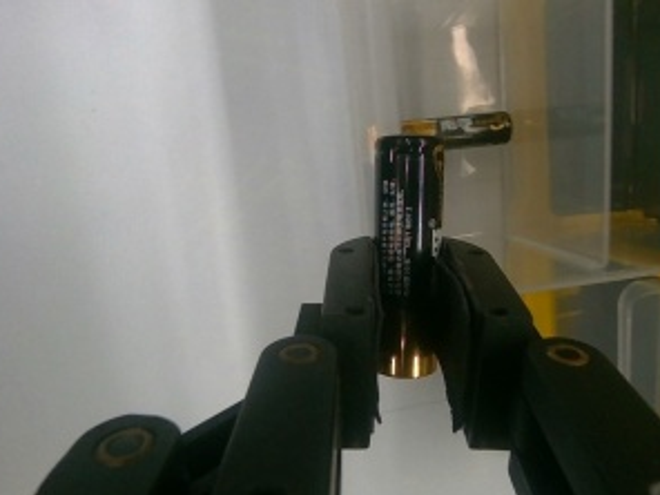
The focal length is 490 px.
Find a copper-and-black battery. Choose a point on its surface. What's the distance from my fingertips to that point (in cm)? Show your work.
Where the fingertips would meet: pixel (405, 295), depth ≈ 11.2 cm
Copper-and-black battery: pixel (409, 154), depth ≈ 9.8 cm
Ahead = object depth - fingertip depth = 9.8 - 11.2 = -1.4 cm
Right of the fingertips ≈ 0.0 cm
Down from the fingertips ≈ -2.9 cm
Straight-line distance = √(ahead² + right² + down²) = √((-1.4)² + 0.0² + (-2.9)²) = 3.2 cm
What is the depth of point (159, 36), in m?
0.211
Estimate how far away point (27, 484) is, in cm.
24.1
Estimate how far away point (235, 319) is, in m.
0.244
